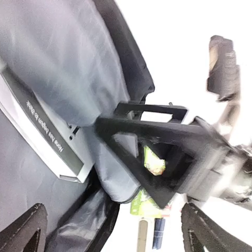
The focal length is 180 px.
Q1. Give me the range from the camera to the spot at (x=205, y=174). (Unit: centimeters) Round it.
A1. 12 cm.

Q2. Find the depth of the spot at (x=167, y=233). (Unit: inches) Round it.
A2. 24 in.

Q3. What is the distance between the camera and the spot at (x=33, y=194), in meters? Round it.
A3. 0.17 m.

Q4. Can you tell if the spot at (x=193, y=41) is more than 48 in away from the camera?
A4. Nope.

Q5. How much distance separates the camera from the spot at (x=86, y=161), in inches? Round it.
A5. 8 in.

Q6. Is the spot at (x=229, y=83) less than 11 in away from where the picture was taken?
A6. Yep.

